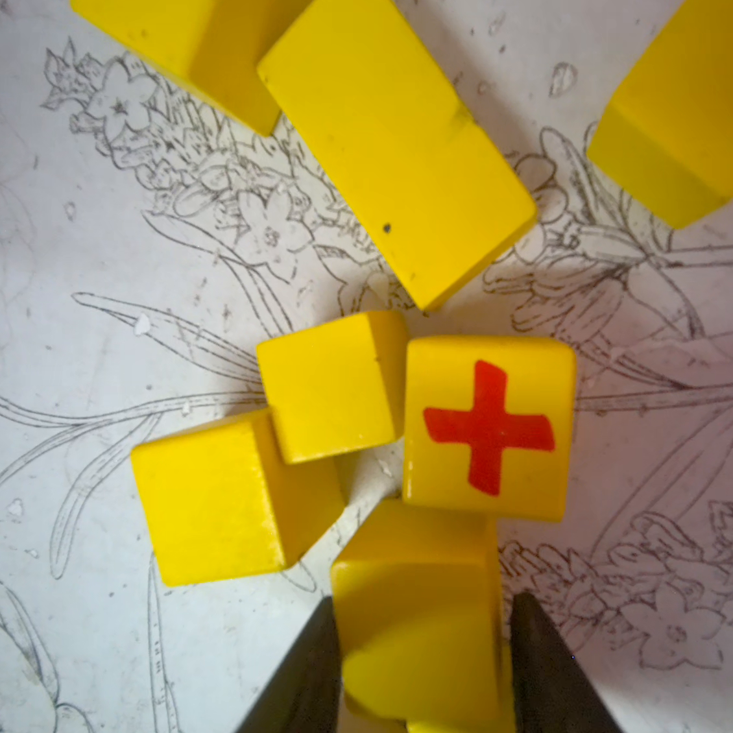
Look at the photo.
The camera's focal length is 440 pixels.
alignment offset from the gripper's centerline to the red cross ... 1.1 centimetres right, 4.6 centimetres up
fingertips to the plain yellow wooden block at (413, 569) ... 2.2 centimetres
